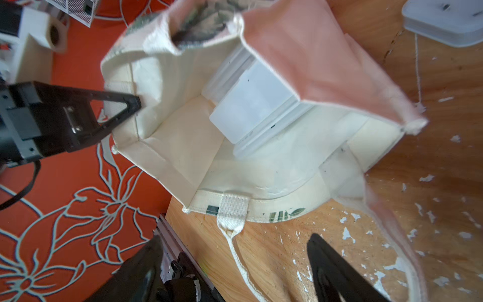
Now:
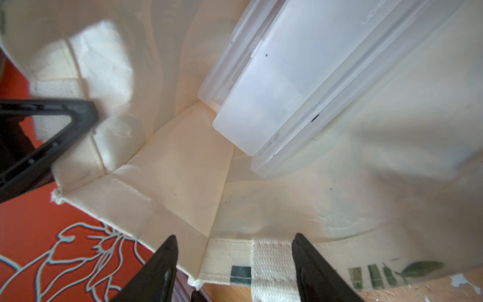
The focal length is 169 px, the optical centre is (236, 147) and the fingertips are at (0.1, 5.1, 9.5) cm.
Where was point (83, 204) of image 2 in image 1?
[128, 156]
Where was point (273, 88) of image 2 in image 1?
[251, 101]
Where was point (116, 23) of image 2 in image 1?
[158, 56]
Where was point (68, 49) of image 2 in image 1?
[129, 66]
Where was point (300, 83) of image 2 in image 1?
[268, 101]
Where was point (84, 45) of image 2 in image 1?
[138, 65]
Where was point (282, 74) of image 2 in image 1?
[258, 94]
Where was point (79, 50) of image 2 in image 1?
[135, 67]
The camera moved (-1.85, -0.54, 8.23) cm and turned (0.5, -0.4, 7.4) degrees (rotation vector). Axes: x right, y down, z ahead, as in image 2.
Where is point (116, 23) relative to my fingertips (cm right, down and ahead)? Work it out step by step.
In image 1: (158, 56)
Lens distortion: small
Corrected for the turn = (158, 56) rotated by (-0.5, 0.4, -7.4) degrees = (149, 69)
Parallax in y = 69 − 23 = 46 px
Pixels from centre = 69 − 147 = -78 px
Depth = (focal length × move down − pixels from centre × move ahead) ÷ parallax = (169 × (-0.54) − (-78) × 8.23) ÷ 46 = (-91.26 − (-641.94)) ÷ 46 = 550.68 ÷ 46 = 12.0 cm
Right of the camera ≈ -8.5 cm
Down from the camera ≈ -8.2 cm
From the fingertips = (right, down, depth) − fingertips = (-8.5, -8.2, 12.0) − (0.1, 5.1, 9.5) = (-8.6, -13.3, 2.5) cm
Is that point where the fingertips would close? no
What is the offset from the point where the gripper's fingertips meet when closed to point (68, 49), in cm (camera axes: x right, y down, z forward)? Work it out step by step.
In image 1: (129, 66)
Lens distortion: small
Corrected for the turn = (129, 66) rotated by (-0.5, 0.4, -7.4) degrees = (122, 82)
Parallax in x = 122 − 68 = 54 px
Pixels from centre = 122 − 236 = -114 px
Depth = (focal length × move right − pixels from centre × move ahead) ÷ parallax = (169 × (-1.85) − (-114) × 8.23) ÷ 54 = (-312.65 − (-938.22)) ÷ 54 = 625.57 ÷ 54 = 11.6 cm
Right of the camera ≈ -11.6 cm
Down from the camera ≈ -6.2 cm
From the fingertips = (right, down, depth) − fingertips = (-11.6, -6.2, 11.6) − (0.1, 5.1, 9.5) = (-11.7, -11.3, 2.1) cm
Is that point where the fingertips would close? no
